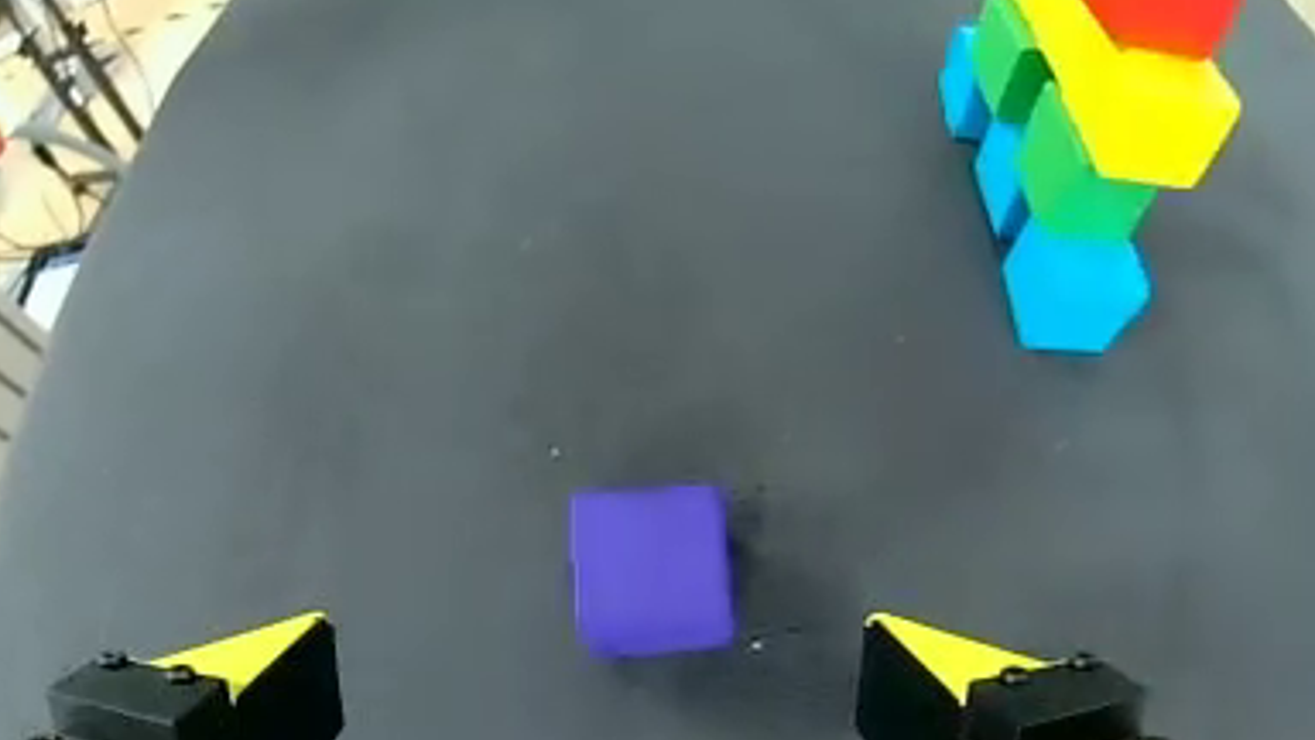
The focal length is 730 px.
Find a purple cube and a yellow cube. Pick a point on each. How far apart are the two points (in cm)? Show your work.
Purple cube: pixel (652, 549), depth: about 13.2 cm
Yellow cube: pixel (1155, 114), depth: about 11.7 cm
Gap across the image: about 14.0 cm
Depth gap = 13.2 - 11.7 = 1.5 cm
Distance = sqrt(gap across the image^2 + depth gap^2) = sqrt(14.0^2 + 1.5^2) = 14.1 cm
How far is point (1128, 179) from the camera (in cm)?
13.5
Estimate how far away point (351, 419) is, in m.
0.186
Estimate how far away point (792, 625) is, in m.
0.152
